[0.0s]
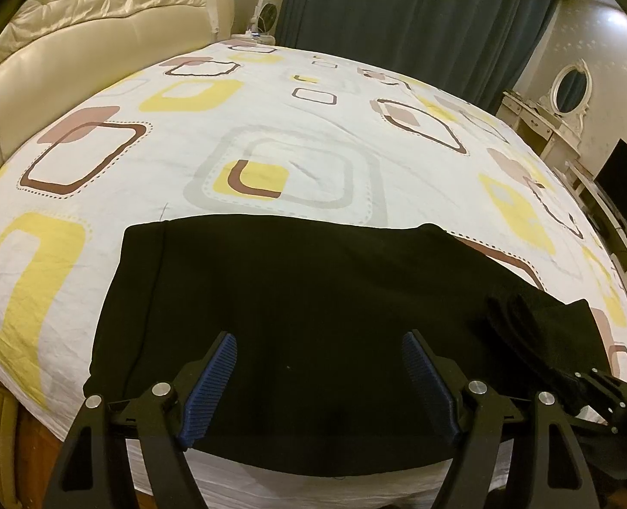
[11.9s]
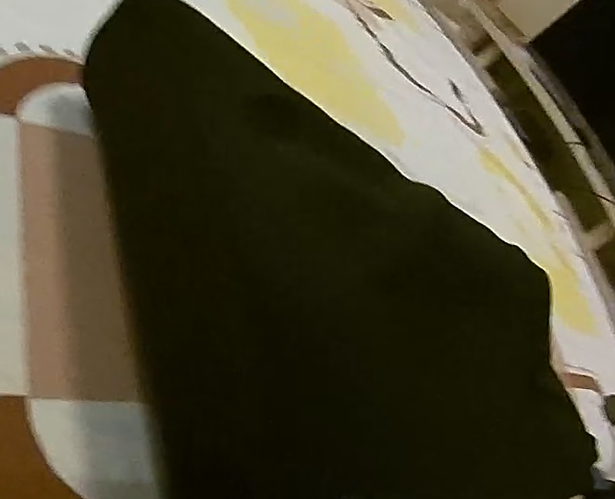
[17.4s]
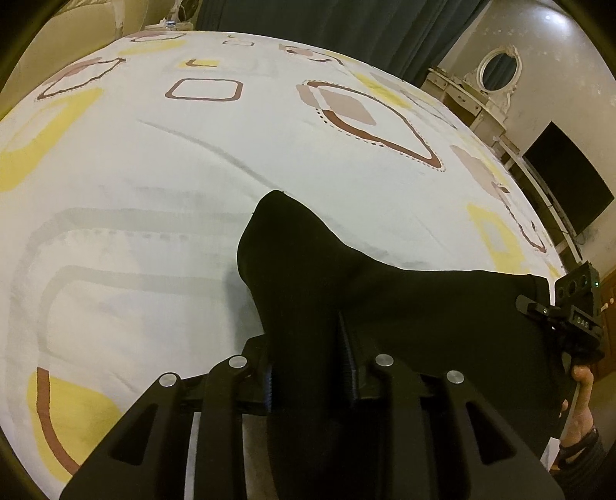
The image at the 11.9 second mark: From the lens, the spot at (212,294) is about 164 millimeters away.
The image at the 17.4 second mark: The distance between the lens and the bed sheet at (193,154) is 174 millimeters.
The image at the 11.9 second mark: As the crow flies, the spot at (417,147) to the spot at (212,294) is 418 millimeters.
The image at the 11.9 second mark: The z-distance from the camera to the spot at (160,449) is 170 millimeters.
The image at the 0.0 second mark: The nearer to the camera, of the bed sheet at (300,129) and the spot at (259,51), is the bed sheet at (300,129).
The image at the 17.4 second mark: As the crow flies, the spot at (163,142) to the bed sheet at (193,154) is 40 millimeters.
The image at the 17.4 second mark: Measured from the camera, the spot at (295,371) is 86 millimeters away.
